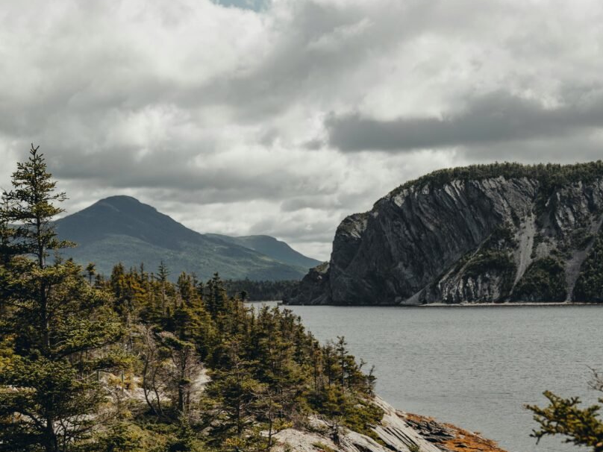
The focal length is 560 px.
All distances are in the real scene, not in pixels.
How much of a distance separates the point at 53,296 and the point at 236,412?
19.5 metres

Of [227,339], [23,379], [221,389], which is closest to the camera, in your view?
[23,379]

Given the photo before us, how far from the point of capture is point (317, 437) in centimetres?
4862

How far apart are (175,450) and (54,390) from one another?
39.8 ft

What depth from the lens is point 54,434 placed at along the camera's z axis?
840 inches

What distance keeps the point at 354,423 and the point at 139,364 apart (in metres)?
22.2

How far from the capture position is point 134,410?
2033 inches

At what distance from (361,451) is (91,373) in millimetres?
30258

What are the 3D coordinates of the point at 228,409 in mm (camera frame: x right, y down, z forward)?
(-5145, 12926, 39219)

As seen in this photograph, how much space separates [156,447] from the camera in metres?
32.9

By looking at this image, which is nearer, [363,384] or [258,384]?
[258,384]

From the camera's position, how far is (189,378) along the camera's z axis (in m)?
53.0

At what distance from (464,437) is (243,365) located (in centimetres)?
2932

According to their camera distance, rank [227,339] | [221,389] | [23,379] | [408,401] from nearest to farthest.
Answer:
1. [23,379]
2. [221,389]
3. [227,339]
4. [408,401]

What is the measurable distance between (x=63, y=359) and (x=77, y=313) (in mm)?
2186

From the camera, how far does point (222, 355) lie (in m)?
57.4

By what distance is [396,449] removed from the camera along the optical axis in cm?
5122

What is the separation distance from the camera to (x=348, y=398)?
172 feet

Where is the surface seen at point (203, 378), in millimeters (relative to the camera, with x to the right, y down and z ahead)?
(-12251, 19032, 69169)

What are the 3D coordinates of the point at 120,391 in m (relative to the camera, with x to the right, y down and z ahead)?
(-17.30, 15.88, 52.67)

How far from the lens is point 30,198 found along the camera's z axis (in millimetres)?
23041

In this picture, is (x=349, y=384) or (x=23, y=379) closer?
(x=23, y=379)

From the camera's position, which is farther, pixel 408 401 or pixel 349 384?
pixel 408 401
